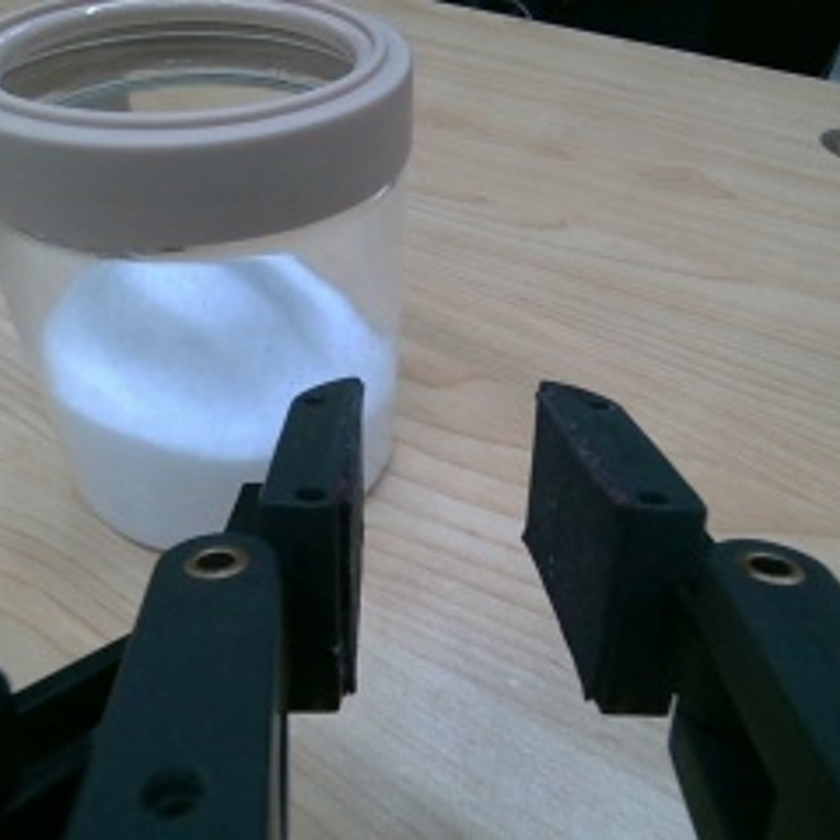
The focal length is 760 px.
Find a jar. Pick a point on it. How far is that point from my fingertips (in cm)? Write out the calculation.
Where the fingertips would meet: at (447, 464), depth: about 11.2 cm
Jar: at (173, 131), depth: about 10.3 cm
Forward = object depth - fingertip depth = 10.3 - 11.2 = -0.9 cm
Right of the fingertips: about -3.8 cm
Down from the fingertips: about -4.6 cm
Total distance = sqrt(forward^2 + right^2 + down^2) = sqrt((-0.9)^2 + (-3.8)^2 + (-4.6)^2) = 6.0 cm
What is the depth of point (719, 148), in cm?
33.4
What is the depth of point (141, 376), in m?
0.13
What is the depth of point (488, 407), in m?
0.20
